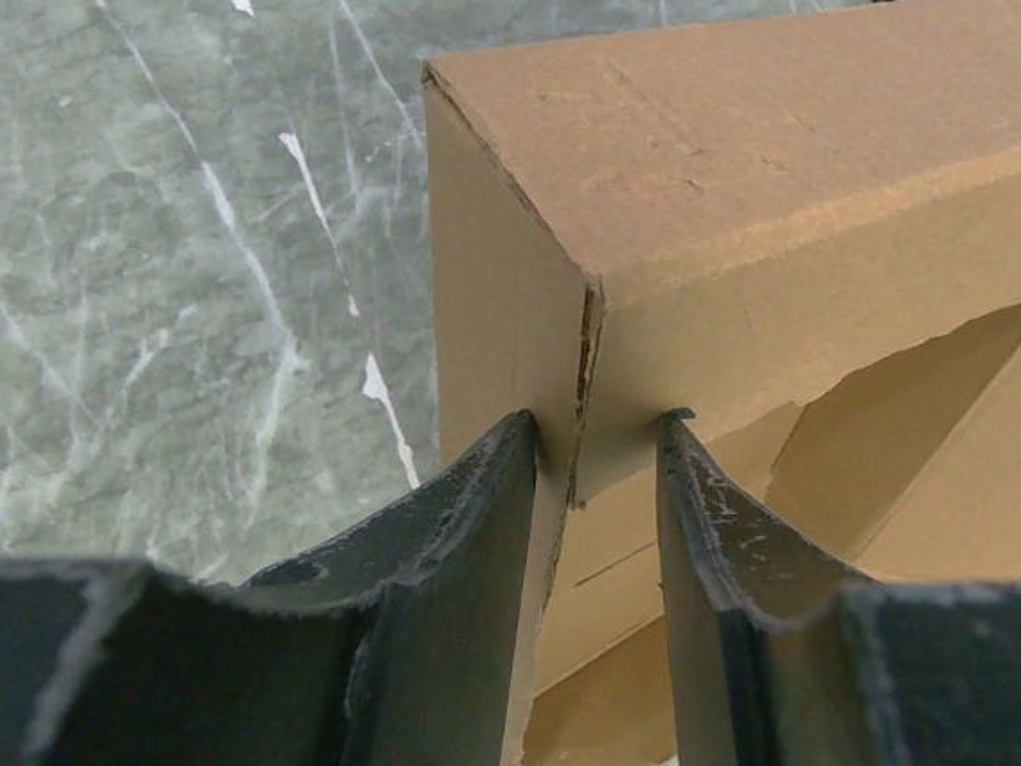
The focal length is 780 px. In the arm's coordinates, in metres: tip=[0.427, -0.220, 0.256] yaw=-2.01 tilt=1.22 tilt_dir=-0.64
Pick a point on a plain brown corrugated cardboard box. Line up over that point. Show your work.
Plain brown corrugated cardboard box: at (912, 231)
Going straight down, the gripper lands at: (595, 430)
Offset right in the picture: about 0.042 m
Offset up in the picture: about 0.034 m
Picture right, in the arm's axes = (cos(yaw), sin(yaw)) = (cos(-2.01), sin(-2.01)) = (-0.425, -0.905)
Picture up, in the arm's axes = (-sin(yaw), cos(yaw)) = (0.905, -0.425)
Move = offset right * picture right + offset up * picture up = 0.042 * (-0.425, -0.905) + 0.034 * (0.905, -0.425) = (0.013, -0.052) m
New position = tip + move = (0.427, -0.220) + (0.013, -0.052) = (0.440, -0.272) m
Length of the move = sqrt(0.013^2 + (-0.052)^2) = 0.054 m
Lined up to begin with (within 0.02 m)? 0.054 >= 0.02, so no
